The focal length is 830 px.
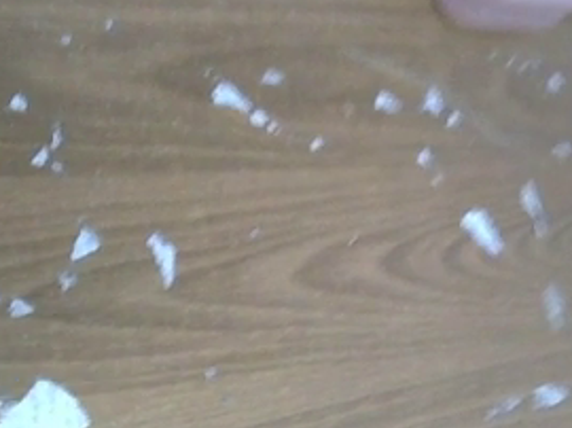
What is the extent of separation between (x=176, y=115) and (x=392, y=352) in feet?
0.351

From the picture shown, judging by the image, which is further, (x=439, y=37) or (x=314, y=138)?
(x=439, y=37)

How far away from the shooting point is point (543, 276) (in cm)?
33.6

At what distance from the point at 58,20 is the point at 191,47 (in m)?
0.043

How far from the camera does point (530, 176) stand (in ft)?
1.131

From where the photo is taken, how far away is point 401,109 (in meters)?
0.310

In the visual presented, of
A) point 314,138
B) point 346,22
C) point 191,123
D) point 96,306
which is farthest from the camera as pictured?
point 346,22

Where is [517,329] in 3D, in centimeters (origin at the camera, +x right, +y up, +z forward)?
(9.0, -4.5, 31.9)

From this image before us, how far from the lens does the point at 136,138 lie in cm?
24.4

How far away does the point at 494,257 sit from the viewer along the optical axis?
0.321m

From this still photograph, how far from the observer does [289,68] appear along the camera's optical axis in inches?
11.13

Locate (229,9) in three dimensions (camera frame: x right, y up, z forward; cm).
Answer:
(-1.8, 6.6, 27.4)

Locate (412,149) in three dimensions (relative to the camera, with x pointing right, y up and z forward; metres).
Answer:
(0.046, 0.024, 0.308)

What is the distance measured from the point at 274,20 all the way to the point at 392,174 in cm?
6.8

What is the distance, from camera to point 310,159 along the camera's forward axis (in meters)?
0.279

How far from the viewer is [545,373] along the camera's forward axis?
0.324m

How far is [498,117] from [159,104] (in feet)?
0.505

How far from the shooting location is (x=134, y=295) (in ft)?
0.763

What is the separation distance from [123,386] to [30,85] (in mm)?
86

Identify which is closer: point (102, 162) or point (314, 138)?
point (102, 162)

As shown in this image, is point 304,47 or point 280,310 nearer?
point 280,310

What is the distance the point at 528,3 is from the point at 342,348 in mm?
157

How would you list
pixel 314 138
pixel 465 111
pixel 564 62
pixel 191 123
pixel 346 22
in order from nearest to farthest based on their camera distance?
pixel 191 123 < pixel 314 138 < pixel 346 22 < pixel 465 111 < pixel 564 62
